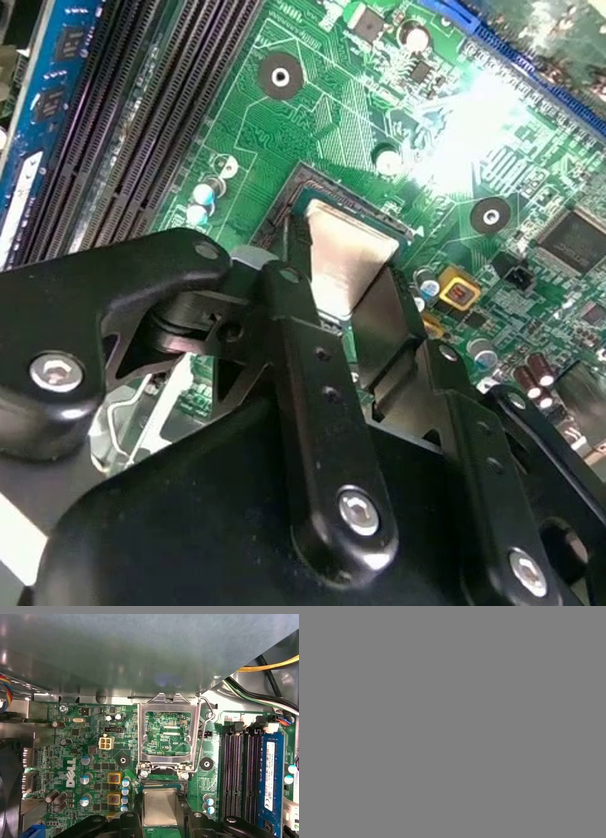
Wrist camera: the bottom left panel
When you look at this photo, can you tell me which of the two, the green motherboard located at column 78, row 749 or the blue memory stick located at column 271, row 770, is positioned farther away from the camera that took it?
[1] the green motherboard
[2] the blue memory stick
1

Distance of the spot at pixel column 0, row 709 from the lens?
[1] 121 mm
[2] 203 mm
1

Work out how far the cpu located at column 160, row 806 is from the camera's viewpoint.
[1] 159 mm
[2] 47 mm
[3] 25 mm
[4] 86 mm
1

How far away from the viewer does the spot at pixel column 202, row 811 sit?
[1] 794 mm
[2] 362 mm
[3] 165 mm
3

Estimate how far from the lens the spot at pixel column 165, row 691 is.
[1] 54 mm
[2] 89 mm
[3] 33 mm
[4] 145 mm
4

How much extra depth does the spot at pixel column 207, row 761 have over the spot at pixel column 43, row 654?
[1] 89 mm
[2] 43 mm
1

